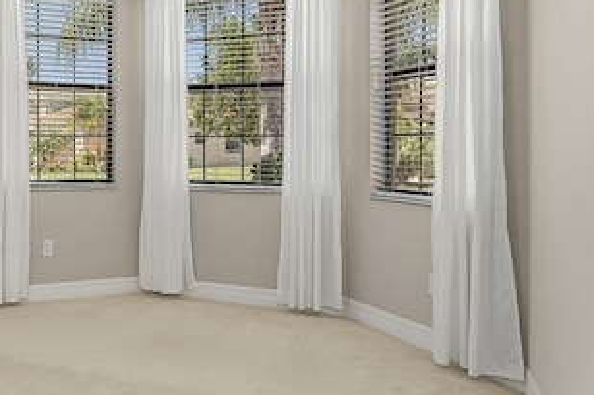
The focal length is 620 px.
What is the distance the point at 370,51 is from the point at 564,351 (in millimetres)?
2280

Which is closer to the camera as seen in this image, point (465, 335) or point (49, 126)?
point (465, 335)

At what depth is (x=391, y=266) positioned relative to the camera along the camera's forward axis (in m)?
3.97

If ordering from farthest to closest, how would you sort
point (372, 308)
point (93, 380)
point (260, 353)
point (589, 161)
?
1. point (372, 308)
2. point (260, 353)
3. point (93, 380)
4. point (589, 161)

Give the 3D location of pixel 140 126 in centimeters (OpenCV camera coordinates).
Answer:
(-121, -54, 464)

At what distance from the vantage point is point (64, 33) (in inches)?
173

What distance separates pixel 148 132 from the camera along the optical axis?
450cm

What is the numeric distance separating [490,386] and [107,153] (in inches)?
118

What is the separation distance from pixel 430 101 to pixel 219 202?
1.67 meters

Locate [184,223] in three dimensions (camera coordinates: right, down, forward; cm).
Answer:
(-84, 19, 453)

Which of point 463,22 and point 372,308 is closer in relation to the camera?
point 463,22

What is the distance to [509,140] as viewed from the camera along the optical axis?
10.4 ft

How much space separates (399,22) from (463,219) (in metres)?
1.38

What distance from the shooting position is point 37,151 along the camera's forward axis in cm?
437

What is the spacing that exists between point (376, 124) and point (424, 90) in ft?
1.35

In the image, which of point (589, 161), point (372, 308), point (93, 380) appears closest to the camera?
point (589, 161)

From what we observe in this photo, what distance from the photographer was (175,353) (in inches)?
133

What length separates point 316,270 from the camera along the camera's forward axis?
423 centimetres

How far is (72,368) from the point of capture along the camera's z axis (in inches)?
119

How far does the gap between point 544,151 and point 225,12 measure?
105 inches

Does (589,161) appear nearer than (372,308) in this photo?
Yes

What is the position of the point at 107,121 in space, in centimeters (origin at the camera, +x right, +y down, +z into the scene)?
(-146, -59, 459)

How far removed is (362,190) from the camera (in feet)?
13.7
